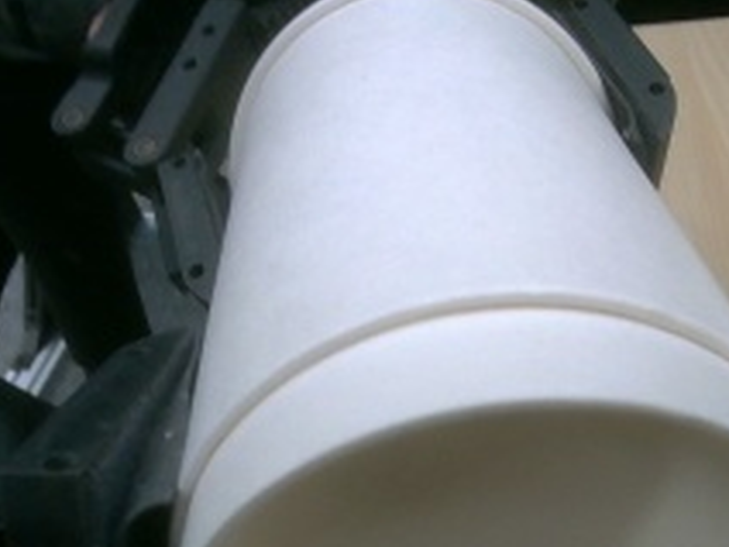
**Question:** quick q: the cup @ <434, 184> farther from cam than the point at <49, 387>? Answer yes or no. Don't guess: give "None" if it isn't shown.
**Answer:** No.

